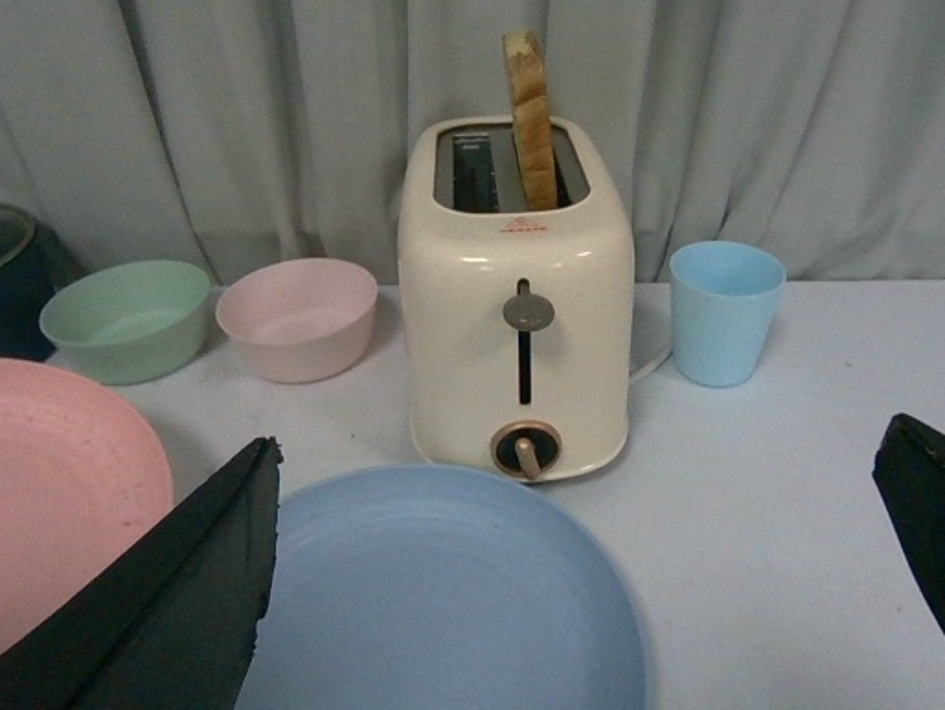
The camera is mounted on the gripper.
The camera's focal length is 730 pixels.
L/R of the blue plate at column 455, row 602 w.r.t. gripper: Left
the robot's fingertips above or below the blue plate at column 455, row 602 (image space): Above
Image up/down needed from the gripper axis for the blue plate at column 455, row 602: Down
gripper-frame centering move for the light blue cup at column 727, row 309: Right by 0.14 m and down by 0.18 m
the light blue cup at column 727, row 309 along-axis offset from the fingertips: 0.32 m
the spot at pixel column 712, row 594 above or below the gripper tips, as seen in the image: Below
